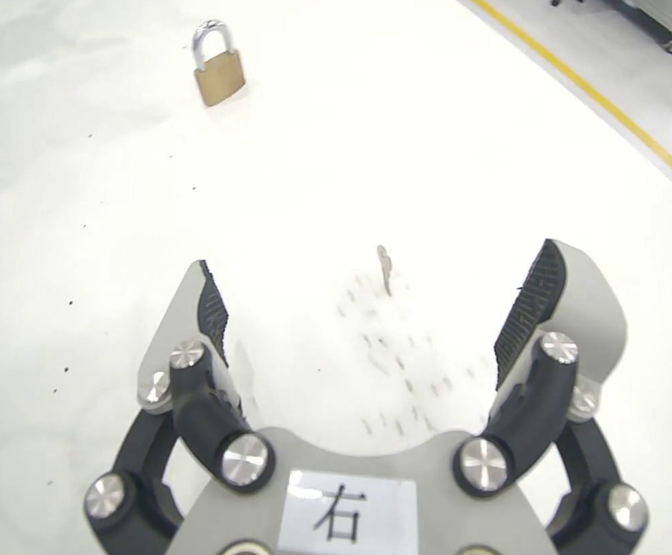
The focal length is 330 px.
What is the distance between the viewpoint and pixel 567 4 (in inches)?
75.23

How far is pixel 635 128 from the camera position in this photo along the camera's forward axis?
144.9 cm

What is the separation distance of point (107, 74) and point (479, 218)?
1.215 feet

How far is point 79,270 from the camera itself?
218 millimetres

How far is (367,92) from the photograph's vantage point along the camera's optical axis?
0.961ft

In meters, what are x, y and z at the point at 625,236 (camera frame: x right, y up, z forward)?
(0.252, 0.034, 0.254)

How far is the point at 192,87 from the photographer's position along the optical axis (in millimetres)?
283

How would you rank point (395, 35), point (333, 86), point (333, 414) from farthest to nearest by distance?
point (395, 35), point (333, 86), point (333, 414)

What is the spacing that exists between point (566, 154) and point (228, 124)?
1.045ft

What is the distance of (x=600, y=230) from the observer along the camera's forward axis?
0.254 meters

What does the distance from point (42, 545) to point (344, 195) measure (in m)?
0.277

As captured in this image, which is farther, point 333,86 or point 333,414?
point 333,86

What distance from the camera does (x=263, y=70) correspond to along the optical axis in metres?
0.296

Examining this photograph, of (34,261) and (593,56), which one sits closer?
(34,261)

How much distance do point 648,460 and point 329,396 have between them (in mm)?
210

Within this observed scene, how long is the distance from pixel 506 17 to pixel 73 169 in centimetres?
254.3

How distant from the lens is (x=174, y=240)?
22.9cm

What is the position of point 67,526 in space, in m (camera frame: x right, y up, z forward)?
(-0.142, -0.132, 0.170)

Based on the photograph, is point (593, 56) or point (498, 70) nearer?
point (498, 70)

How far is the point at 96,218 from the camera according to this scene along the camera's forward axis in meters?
0.231

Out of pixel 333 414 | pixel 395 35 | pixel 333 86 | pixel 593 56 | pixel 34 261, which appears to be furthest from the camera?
pixel 593 56

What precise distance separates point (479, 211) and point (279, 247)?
0.531ft

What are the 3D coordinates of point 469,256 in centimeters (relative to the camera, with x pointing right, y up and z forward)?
(10.1, 1.6, 23.5)
